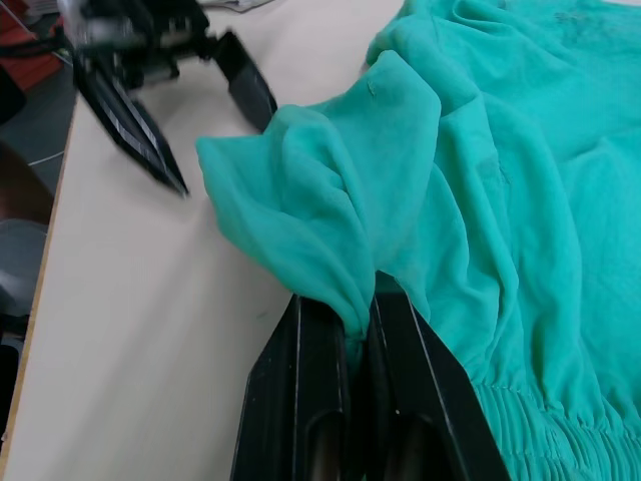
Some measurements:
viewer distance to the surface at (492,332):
0.110 meters
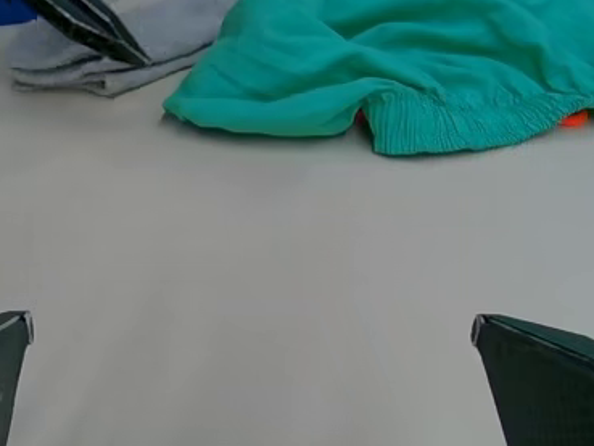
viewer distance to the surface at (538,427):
0.086 meters
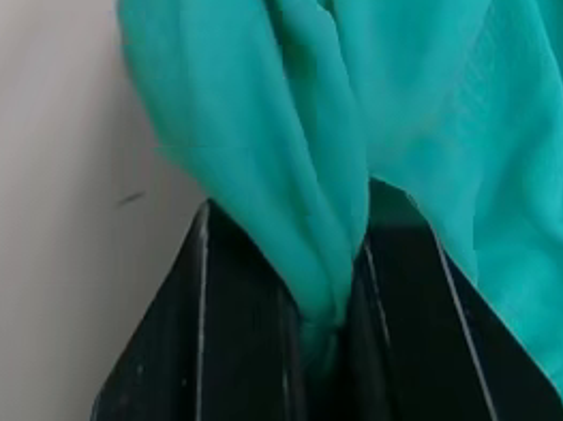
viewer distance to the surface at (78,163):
0.203 meters
